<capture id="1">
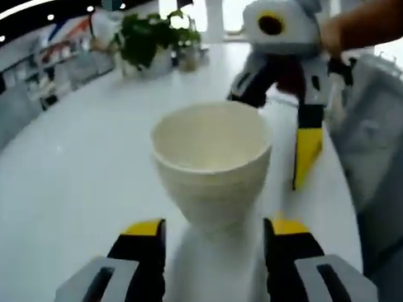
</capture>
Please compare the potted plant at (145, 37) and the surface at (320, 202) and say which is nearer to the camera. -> the surface at (320, 202)
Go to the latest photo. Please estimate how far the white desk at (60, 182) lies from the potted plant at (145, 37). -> 54.5 cm
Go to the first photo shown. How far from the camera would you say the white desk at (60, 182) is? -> 23.9 cm
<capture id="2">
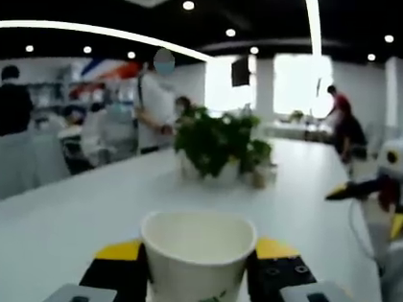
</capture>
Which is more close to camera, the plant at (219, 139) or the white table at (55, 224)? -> the white table
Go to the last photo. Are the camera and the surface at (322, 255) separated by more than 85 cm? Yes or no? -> no
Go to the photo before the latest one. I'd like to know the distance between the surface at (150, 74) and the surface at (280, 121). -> 58.1 cm
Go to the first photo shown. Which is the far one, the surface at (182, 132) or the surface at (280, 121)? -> the surface at (280, 121)
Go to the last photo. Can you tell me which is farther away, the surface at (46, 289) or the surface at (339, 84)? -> the surface at (339, 84)
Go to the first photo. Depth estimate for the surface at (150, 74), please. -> 67.2 cm
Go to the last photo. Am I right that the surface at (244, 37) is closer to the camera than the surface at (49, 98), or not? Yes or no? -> no
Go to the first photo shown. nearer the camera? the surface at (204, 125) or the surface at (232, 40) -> the surface at (204, 125)
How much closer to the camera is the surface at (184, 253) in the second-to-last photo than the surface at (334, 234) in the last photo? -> 29.7 cm
